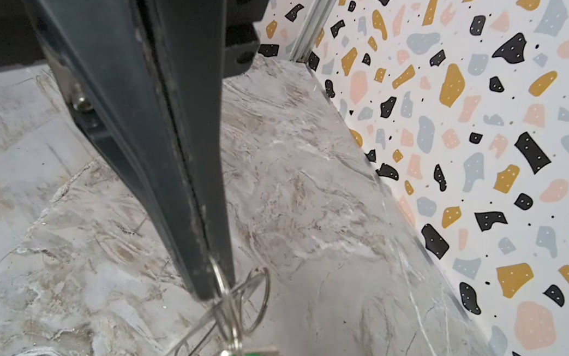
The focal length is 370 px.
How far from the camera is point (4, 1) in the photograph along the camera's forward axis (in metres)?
0.081

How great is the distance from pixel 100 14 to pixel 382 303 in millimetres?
509

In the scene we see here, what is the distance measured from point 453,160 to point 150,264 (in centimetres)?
50.5

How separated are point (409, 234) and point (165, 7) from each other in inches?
24.61

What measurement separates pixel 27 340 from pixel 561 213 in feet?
2.085

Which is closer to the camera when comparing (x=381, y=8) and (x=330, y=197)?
(x=330, y=197)

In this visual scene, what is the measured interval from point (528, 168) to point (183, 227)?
1.938ft

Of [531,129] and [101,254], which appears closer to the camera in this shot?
[101,254]

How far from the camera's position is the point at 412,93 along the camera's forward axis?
2.312ft

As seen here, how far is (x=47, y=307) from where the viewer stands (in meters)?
0.318

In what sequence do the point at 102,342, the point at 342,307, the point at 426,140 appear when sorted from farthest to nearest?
the point at 426,140, the point at 342,307, the point at 102,342

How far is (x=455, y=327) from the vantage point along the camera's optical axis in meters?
0.545

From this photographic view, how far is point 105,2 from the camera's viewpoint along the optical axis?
0.074 metres

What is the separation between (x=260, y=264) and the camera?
0.463 metres

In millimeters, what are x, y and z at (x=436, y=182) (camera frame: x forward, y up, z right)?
(662, -10, 258)

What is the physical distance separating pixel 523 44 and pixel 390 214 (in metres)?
0.296

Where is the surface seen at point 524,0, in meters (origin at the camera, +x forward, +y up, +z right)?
(0.564, 0.229, 0.331)

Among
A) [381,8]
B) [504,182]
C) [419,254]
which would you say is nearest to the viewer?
[504,182]

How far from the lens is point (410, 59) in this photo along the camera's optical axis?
2.327 feet

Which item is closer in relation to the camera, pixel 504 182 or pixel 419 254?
pixel 504 182

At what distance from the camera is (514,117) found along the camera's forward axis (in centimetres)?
56.7

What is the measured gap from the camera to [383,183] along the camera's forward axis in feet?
2.422

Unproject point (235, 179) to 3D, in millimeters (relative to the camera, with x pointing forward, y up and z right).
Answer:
(546, -4, -76)
